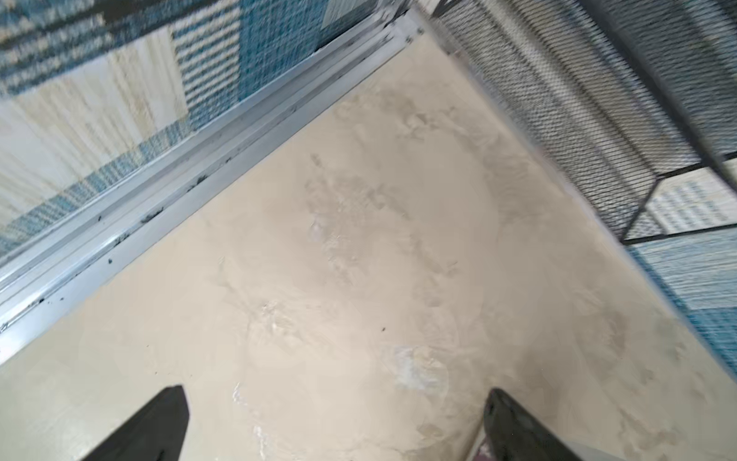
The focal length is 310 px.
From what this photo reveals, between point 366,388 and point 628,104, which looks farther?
point 628,104

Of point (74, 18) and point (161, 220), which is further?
point (161, 220)

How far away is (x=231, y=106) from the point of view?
0.38 metres

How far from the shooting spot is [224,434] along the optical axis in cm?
25.2

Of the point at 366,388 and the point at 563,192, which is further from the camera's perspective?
the point at 563,192

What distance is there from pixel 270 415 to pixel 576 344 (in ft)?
1.25

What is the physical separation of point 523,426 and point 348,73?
0.41 metres

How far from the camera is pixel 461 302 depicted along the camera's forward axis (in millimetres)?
376

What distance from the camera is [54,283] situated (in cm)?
24.0

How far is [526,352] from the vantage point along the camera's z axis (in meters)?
0.39

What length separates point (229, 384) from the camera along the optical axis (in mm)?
262

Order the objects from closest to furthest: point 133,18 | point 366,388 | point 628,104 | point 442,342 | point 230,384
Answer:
point 133,18 → point 230,384 → point 366,388 → point 442,342 → point 628,104

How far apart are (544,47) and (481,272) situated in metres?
0.28

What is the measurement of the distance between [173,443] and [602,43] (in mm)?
501

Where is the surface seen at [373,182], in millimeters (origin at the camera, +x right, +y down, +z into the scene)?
(3, -54, 370)

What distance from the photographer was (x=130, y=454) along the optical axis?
0.06 metres

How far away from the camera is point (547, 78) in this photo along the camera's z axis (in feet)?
1.46

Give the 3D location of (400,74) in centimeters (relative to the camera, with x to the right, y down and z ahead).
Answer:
(4.1, -19.9, 42.9)

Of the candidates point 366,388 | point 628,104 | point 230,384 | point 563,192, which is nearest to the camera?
point 230,384

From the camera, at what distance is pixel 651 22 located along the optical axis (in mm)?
359

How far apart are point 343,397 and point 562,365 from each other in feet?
0.92

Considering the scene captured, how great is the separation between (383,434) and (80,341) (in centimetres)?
27.8

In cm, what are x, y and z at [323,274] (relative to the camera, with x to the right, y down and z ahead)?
(-4.8, 4.2, 31.9)
